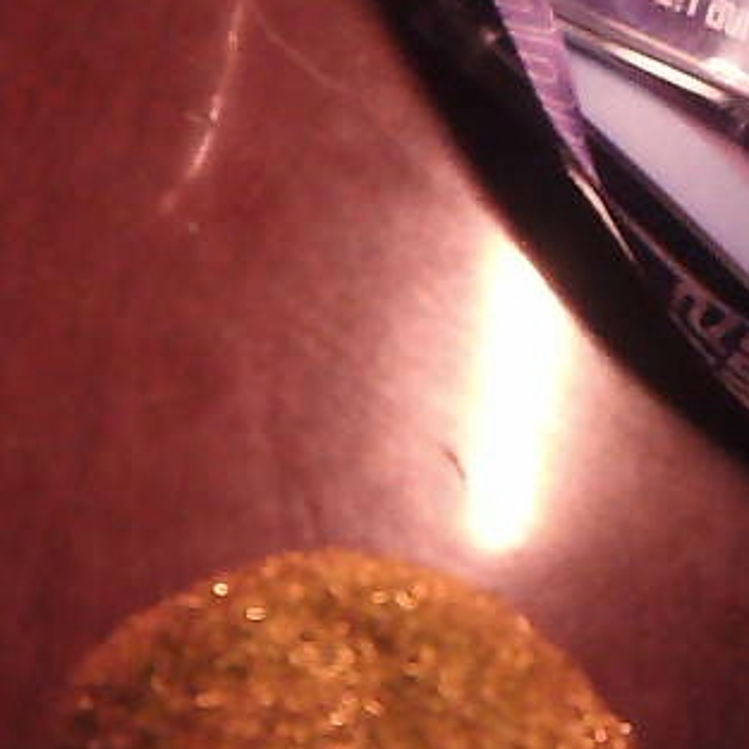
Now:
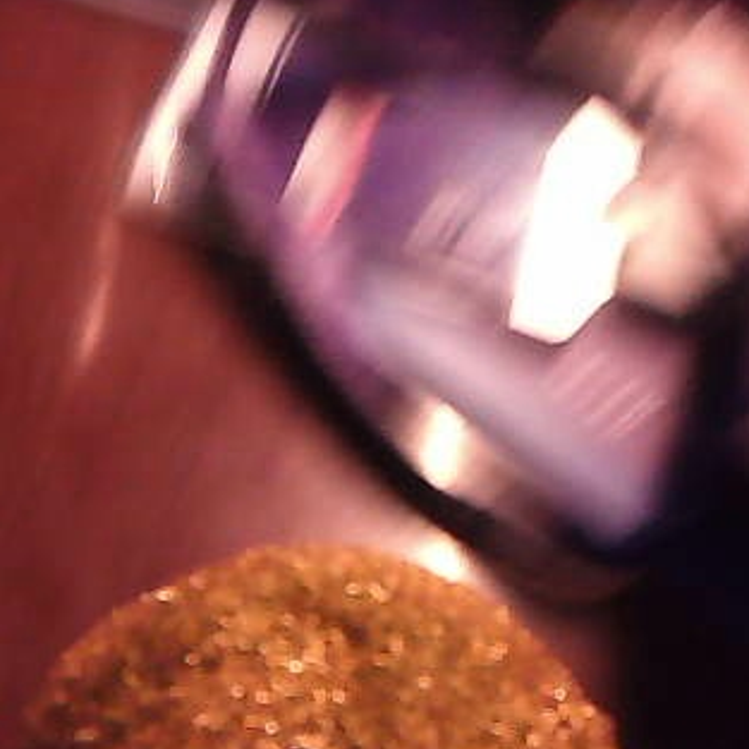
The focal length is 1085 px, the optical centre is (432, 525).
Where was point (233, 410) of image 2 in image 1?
[419, 193]
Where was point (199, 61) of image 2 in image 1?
out of view
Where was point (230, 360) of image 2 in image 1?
[419, 133]
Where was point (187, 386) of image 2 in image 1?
[367, 157]
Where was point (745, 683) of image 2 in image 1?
out of view
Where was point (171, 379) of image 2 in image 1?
[348, 145]
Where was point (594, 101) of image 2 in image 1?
out of view
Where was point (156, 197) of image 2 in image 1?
out of view
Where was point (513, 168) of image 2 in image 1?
out of view
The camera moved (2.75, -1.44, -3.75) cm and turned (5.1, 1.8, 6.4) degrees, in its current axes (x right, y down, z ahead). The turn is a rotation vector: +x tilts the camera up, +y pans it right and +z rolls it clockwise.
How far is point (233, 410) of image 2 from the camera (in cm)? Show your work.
Match in image 1: (419, 193)
Lens distortion: small
Corrected for the turn = (419, 193) rotated by (-5.1, -1.8, -6.4) degrees = (355, 301)
Shift in x = 355 - 233 = 122 px
Pixels from centre = 355 - 432 = -77 px
Depth = (focal length * move right - pixels from centre * move ahead) / shift = (1085 * 2.75 - (-77) * (-3.75)) / 122 = (2983.75 - 288.75) / 122 = 2695 / 122 = 22.1 cm
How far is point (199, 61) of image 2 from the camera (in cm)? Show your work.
Match in image 1: out of view, so can't triangulate
Estimated depth: about 25.8 cm
